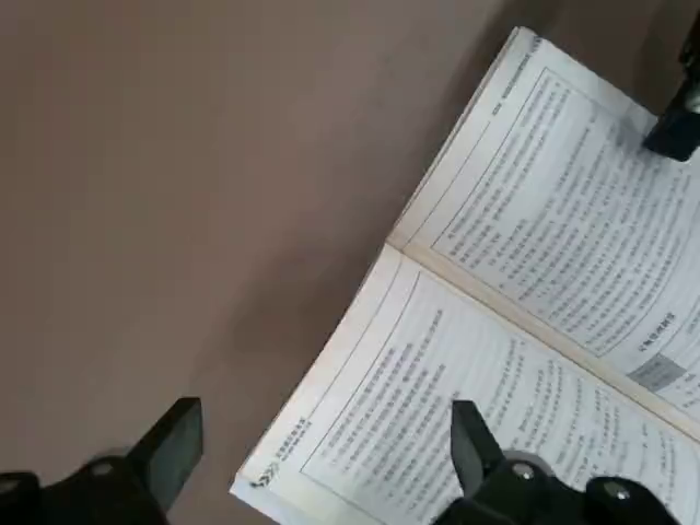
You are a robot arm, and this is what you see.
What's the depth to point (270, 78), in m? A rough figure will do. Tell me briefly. Along the camera's viewing axis, point (270, 78) is 0.25 m out.
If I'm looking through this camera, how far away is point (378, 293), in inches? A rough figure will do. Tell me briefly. Measured from the camera, point (378, 293) is 9 in away.
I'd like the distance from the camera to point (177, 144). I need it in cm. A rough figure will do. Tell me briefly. From the lens, point (177, 144) is about 24 cm away.
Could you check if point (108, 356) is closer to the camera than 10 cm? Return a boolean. false
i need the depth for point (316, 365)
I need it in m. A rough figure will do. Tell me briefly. Point (316, 365) has a depth from the camera of 0.21 m.
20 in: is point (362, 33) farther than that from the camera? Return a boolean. false
